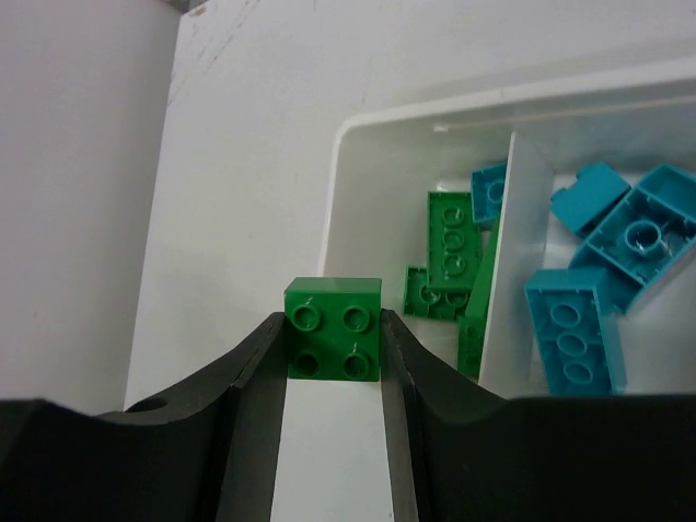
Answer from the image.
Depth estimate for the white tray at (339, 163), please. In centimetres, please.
23.6 centimetres
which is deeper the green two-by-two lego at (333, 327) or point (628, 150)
Point (628, 150)
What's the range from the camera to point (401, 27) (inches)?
13.3 inches
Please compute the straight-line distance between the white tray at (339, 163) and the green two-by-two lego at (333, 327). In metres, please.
0.122 metres
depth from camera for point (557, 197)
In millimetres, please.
213 millimetres
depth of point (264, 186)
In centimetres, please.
43.5 centimetres
